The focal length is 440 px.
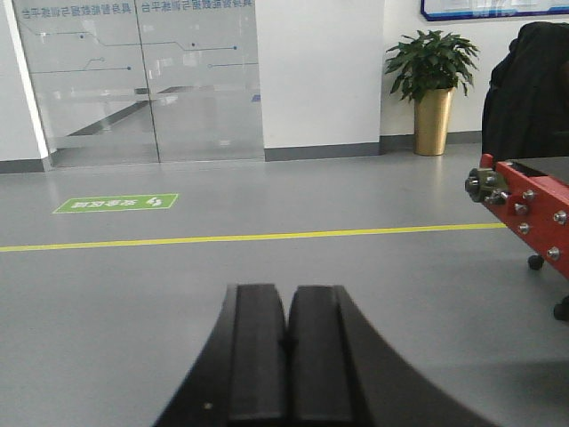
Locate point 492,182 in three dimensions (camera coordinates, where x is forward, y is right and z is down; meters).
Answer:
(0.820, 0.383, -0.031)

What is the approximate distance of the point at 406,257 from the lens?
6.618 feet

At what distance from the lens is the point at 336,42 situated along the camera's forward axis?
337.5 centimetres

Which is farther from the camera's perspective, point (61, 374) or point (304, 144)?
point (304, 144)

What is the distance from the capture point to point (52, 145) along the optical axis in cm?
368.1

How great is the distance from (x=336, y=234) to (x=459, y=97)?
2120 mm

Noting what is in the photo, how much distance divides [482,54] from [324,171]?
164.7 cm

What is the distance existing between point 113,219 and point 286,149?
60.55 inches

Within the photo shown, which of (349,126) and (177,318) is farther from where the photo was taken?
(349,126)

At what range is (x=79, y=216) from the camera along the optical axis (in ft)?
8.88

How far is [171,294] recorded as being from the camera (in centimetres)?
182.5

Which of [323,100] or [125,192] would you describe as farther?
[323,100]

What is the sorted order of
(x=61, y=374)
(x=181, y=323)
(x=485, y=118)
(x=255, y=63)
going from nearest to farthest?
(x=61, y=374) < (x=181, y=323) < (x=485, y=118) < (x=255, y=63)

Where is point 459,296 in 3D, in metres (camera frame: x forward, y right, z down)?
(1.715, 0.672, 0.375)

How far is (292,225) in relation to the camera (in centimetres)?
241.6

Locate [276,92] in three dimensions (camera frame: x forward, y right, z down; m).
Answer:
(3.488, -0.067, -0.848)

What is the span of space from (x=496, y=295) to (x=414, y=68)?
83.54 inches

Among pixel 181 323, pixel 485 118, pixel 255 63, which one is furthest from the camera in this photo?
pixel 255 63

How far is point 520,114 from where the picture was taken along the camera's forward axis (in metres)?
1.69

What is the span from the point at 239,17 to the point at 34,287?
2.35 meters

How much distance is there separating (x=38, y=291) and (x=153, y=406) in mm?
950

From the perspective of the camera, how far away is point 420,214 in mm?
2454

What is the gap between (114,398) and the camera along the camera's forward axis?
4.341 ft
